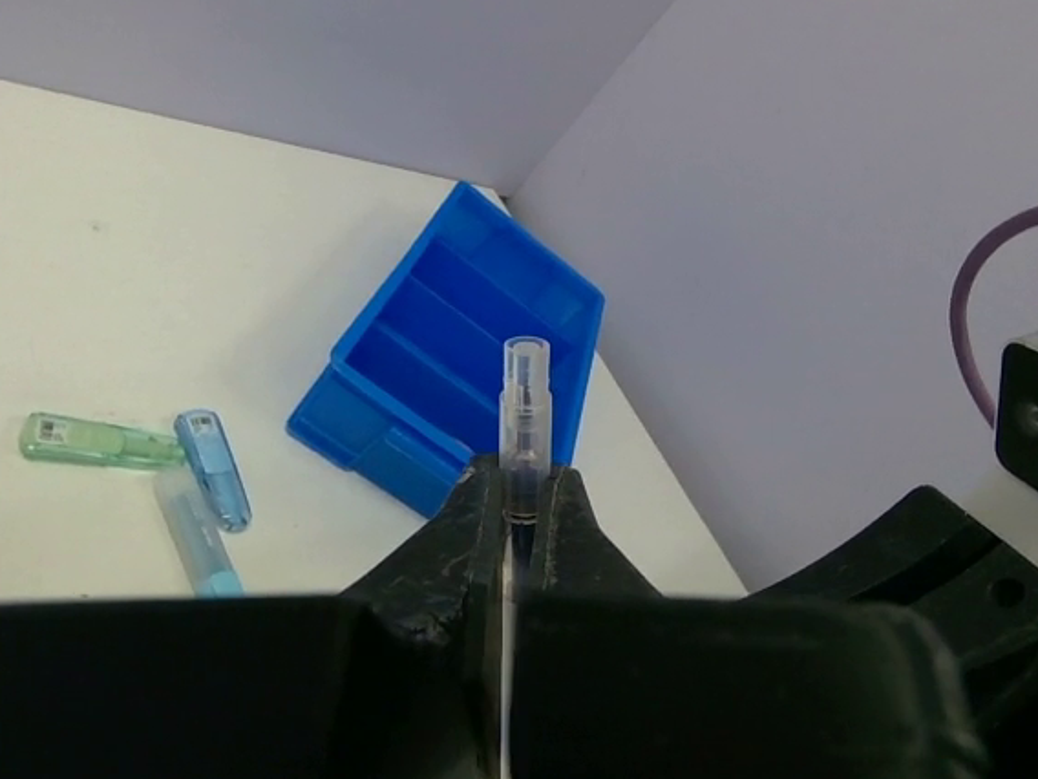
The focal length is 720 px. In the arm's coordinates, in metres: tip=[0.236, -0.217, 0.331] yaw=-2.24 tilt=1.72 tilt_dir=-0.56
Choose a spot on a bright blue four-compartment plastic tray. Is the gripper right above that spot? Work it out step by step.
Bright blue four-compartment plastic tray: at (401, 406)
Where the gripper would land: below the picture
Gap right in the picture: about 0.051 m
Gap up in the picture: about 0.264 m
Picture right, in the arm's axes = (cos(yaw), sin(yaw)) = (cos(-2.24), sin(-2.24)) = (-0.620, -0.784)
Picture up, in the arm's axes = (-sin(yaw), cos(yaw)) = (0.784, -0.620)
Move = gap right * picture right + gap up * picture up = 0.051 * (-0.620, -0.784) + 0.264 * (0.784, -0.620) = (0.175, -0.204) m
New position = tip + move = (0.236, -0.217) + (0.175, -0.204) = (0.411, -0.421) m
Distance to move = sqrt(0.175^2 + (-0.204)^2) = 0.269 m
Lined up (within 0.02 m)? 0.269 >= 0.02, so no
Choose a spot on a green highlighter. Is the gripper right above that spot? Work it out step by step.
Green highlighter: at (52, 437)
Where the gripper would land: below the picture
Gap right in the picture: about -0.113 m
Gap up in the picture: about 0.183 m
Picture right, in the arm's axes = (cos(yaw), sin(yaw)) = (cos(-2.24), sin(-2.24)) = (-0.620, -0.784)
Picture up, in the arm's axes = (-sin(yaw), cos(yaw)) = (0.784, -0.620)
Move = gap right * picture right + gap up * picture up = -0.113 * (-0.620, -0.784) + 0.183 * (0.784, -0.620) = (0.214, -0.025) m
New position = tip + move = (0.236, -0.217) + (0.214, -0.025) = (0.450, -0.242) m
Distance to move = sqrt(0.214^2 + (-0.025)^2) = 0.215 m
Lined up (within 0.02 m)? 0.215 >= 0.02, so no
